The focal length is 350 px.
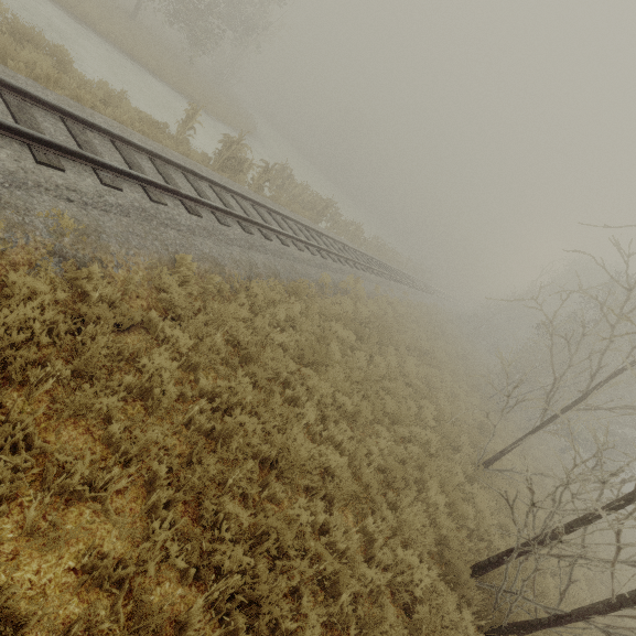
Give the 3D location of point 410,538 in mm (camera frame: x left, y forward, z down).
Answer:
(-1554, 6070, 3702)

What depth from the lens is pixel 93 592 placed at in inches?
117

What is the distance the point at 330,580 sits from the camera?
454cm

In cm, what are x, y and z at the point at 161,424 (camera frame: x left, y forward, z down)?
(201, 451, 136)

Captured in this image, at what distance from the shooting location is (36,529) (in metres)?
2.98

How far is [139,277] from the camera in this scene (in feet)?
18.9

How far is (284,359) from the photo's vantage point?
284 inches

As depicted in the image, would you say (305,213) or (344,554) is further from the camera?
(305,213)

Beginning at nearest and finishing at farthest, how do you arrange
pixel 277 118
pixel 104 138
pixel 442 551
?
pixel 442 551, pixel 104 138, pixel 277 118

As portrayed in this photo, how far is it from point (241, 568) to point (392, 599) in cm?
287

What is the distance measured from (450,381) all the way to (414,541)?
38.8ft

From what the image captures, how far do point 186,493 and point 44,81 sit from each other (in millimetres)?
9127

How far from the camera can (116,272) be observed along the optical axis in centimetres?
539

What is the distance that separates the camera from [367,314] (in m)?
13.4

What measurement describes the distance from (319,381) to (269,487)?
2396mm

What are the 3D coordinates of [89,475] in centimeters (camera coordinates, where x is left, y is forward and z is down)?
(212, 327, 146)

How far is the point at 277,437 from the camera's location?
17.2 feet

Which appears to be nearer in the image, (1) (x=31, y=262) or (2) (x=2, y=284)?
(2) (x=2, y=284)

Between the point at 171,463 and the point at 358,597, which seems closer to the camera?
the point at 171,463

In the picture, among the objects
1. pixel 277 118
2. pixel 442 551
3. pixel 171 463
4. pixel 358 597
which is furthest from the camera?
pixel 277 118

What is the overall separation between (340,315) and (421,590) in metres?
7.38
